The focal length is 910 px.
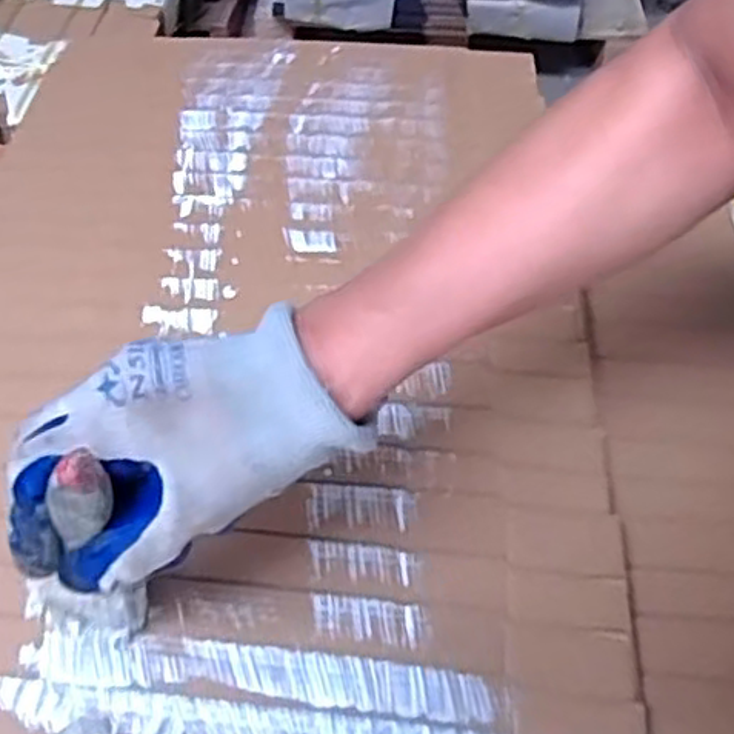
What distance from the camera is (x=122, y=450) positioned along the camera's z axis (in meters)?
0.335

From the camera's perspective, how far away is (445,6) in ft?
5.513

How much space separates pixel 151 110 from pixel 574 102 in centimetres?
43.7

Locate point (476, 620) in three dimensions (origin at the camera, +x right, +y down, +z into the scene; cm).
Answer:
(5.3, 11.9, 47.8)

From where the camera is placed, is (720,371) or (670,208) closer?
(670,208)

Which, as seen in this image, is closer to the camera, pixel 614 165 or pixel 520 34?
pixel 614 165

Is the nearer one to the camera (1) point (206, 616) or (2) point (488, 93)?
(1) point (206, 616)

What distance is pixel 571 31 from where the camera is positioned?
173.0 cm

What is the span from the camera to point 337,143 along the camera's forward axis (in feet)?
2.248

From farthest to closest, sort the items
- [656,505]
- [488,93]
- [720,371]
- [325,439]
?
[488,93]
[720,371]
[656,505]
[325,439]

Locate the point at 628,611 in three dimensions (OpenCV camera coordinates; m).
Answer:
(0.129, 0.116, 0.486)

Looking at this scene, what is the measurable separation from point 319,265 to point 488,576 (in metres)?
0.224

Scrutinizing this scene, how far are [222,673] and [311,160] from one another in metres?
0.366

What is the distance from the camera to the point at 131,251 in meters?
0.602

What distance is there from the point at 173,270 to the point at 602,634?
13.00 inches

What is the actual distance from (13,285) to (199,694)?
0.286 m

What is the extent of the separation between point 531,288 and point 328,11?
4.917 feet

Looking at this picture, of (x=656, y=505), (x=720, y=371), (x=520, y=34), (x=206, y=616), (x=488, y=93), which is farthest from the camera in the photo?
(x=520, y=34)

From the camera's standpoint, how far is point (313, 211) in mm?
633

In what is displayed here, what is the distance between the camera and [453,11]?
5.553ft

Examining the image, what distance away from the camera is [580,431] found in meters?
0.532

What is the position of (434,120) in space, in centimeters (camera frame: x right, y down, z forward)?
(5.5, -20.1, 71.2)

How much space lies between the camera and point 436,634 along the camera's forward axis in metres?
0.472
